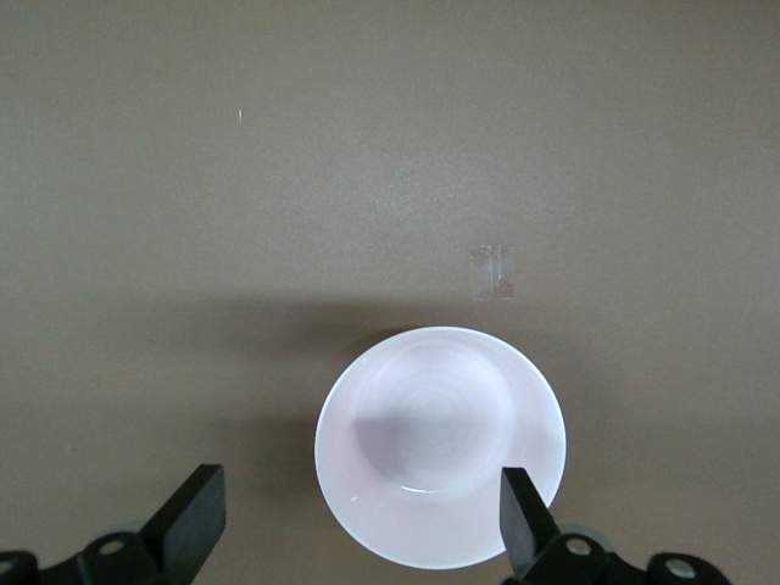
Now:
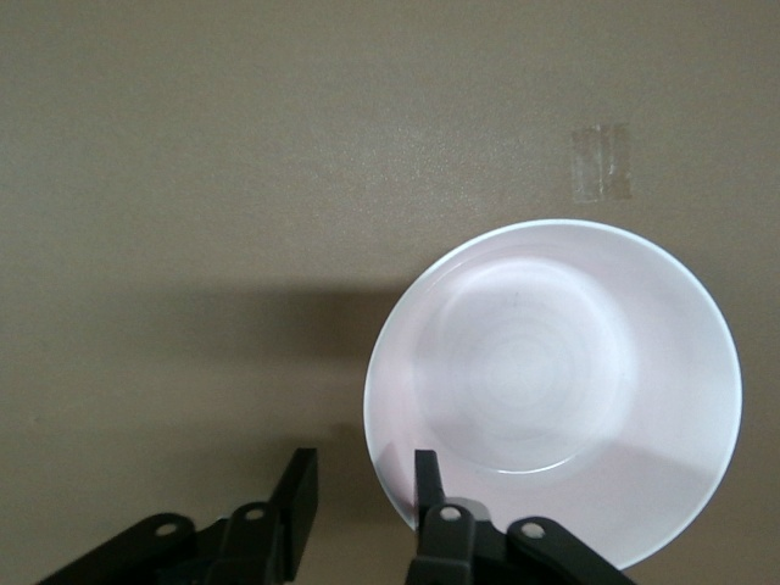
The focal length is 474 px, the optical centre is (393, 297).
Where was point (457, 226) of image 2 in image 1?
[389, 313]
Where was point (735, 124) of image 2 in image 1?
[585, 249]
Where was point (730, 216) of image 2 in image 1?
[582, 312]
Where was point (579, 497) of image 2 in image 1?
[469, 511]
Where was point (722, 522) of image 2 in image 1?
[576, 529]
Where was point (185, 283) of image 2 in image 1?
[190, 348]
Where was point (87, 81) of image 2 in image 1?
[124, 202]
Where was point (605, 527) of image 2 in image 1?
[482, 531]
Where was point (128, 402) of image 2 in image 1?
[143, 435]
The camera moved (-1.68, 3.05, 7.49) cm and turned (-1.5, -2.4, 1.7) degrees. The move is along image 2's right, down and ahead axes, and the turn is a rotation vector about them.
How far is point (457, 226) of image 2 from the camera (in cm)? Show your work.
In image 1: (389, 313)
Lens distortion: small
With the camera's turn undone = (389, 313) rotated by (1.5, 2.4, -1.7) degrees = (409, 300)
Shift in y = 300 - 226 = 74 px
Pixels from centre = 300 - 297 = 3 px
Depth = (focal length * move down - pixels from centre * move ahead) / shift = (474 * 3.05 - 3 * 7.49) / 74 = (1445.7 - 22.47) / 74 = 1423.23 / 74 = 19.2 cm
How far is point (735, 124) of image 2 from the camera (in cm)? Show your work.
In image 1: (585, 249)
Lens distortion: small
With the camera's turn undone = (585, 249) rotated by (1.5, 2.4, -1.7) degrees = (607, 229)
Shift in x = 607 - 735 = -128 px
Pixels from centre = 607 - 393 = 214 px
Depth = (focal length * move right - pixels from centre * move ahead) / shift = (474 * (-1.68) - 214 * 7.49) / (-128) = (-796.32 - 1602.86) / (-128) = -2399.18 / (-128) = 18.7 cm
